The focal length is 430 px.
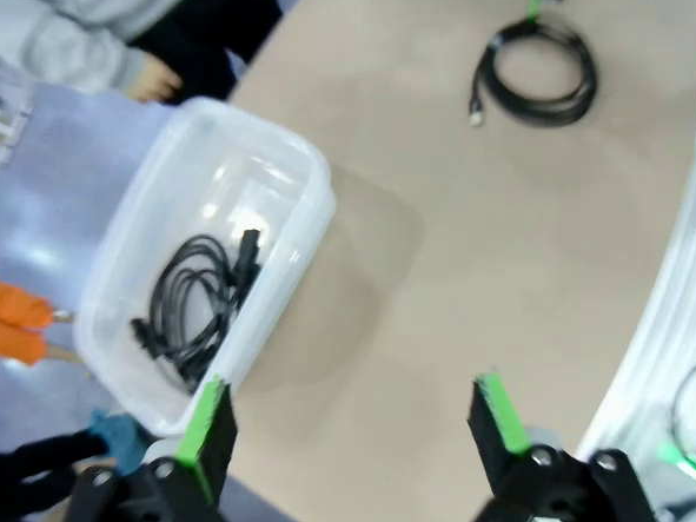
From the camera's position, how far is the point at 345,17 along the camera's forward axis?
0.544 m

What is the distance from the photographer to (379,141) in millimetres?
496

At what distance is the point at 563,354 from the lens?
1.312 feet

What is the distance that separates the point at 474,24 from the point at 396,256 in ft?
1.079

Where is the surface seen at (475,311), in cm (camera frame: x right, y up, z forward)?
(13.4, -5.3, 43.4)

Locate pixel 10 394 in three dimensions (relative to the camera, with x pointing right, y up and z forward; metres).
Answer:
(-2.070, -0.787, 1.925)

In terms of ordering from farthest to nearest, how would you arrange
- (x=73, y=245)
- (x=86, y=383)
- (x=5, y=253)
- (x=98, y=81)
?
(x=5, y=253)
(x=73, y=245)
(x=86, y=383)
(x=98, y=81)

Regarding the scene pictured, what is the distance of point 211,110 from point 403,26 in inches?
11.08

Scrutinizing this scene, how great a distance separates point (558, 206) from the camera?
0.425 metres

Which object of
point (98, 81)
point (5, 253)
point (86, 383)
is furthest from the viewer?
point (5, 253)

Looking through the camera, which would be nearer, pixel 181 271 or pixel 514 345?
pixel 514 345

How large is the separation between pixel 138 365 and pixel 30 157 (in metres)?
2.565

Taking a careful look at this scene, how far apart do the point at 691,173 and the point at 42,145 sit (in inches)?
116.16

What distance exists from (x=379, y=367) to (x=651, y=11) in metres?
0.619

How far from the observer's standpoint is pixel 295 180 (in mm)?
507

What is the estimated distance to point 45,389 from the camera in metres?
1.817

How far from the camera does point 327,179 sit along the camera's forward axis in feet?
1.352

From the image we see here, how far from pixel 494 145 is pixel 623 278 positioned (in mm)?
208

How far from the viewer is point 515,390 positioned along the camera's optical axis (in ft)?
1.341

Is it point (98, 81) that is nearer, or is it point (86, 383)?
point (98, 81)

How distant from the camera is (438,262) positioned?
0.453 m

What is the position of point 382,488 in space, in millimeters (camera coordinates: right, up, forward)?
(38, -253, 429)

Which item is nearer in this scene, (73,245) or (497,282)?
(497,282)
